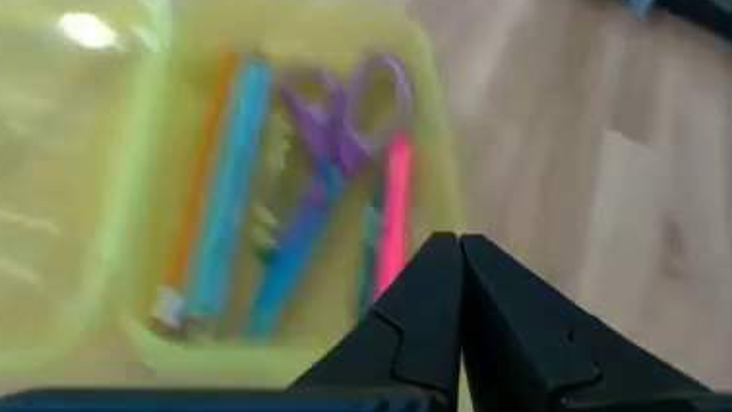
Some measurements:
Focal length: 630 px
In the photo, the scissors is found to the left of the gripper.
The lateral correction needed for the pink marker is to the left.
Only counting the approach direction, the scissors is forward of the fingertip plane by 0.23 meters.
The along-axis distance from the fingertips to the pink marker works out to 0.18 meters.
